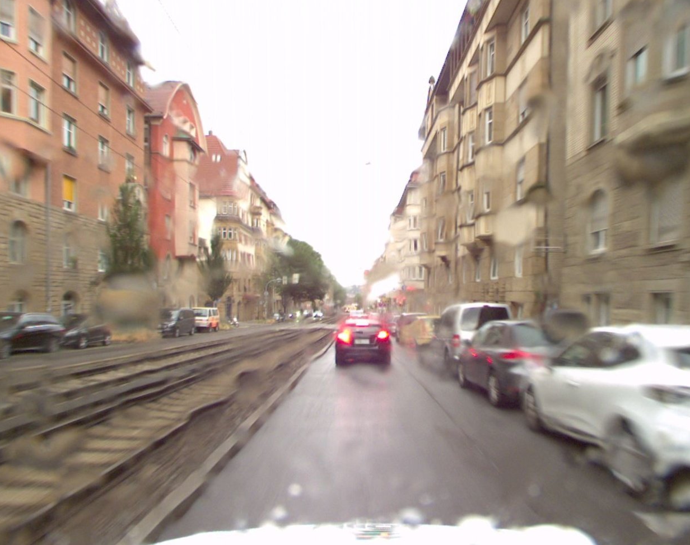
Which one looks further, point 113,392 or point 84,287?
point 84,287

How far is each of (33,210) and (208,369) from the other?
17.7m

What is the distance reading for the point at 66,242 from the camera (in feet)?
104

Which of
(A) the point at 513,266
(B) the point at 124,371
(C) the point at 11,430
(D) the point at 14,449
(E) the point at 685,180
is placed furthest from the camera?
(A) the point at 513,266

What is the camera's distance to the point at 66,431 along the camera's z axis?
6906 mm

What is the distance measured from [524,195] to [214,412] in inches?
686

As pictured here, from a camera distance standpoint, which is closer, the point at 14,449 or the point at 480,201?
the point at 14,449

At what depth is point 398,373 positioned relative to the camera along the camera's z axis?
45.5ft

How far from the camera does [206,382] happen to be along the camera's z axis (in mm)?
12447

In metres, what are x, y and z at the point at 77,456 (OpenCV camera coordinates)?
(-3.19, 2.17, 6.34)

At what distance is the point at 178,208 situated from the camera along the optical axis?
4854 centimetres

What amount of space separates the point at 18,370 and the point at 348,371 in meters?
8.69

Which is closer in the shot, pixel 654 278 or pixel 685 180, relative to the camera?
pixel 685 180

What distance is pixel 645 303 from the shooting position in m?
12.9

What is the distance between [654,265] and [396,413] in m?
7.89

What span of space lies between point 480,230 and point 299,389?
1794 centimetres

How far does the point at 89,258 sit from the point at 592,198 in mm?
28059

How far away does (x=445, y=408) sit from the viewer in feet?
29.1

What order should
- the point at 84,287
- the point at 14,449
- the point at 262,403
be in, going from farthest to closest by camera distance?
the point at 84,287 → the point at 262,403 → the point at 14,449

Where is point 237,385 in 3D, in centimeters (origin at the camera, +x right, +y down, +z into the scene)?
(-248, 259, 1238)

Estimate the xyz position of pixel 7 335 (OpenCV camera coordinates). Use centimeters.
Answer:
(-1091, 206, 1749)

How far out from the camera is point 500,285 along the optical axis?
2609 centimetres

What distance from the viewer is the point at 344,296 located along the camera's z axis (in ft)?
52.9
